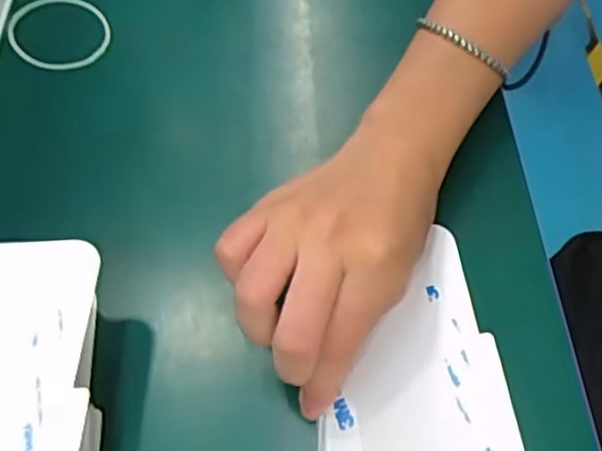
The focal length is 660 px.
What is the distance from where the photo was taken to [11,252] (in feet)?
0.978

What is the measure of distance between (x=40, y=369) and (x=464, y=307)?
17.7 centimetres

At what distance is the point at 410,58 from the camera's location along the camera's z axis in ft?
1.120

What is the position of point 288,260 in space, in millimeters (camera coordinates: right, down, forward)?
(-2, 12, 267)

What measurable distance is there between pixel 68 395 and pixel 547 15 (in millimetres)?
307

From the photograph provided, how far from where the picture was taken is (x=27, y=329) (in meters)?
0.283

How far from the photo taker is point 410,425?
0.965ft

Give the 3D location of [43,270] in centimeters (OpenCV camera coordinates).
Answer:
(-9.9, 1.5, 29.3)

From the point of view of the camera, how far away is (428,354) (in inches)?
12.10

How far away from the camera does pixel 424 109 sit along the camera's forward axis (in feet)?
1.037

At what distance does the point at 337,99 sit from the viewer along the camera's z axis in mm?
386

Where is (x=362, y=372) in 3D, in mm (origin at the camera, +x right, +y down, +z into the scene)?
(31, 64, 308)

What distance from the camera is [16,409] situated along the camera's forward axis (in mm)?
269

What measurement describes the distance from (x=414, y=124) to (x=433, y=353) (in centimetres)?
10.7

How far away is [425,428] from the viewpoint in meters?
0.293

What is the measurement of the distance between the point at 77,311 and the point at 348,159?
126 millimetres
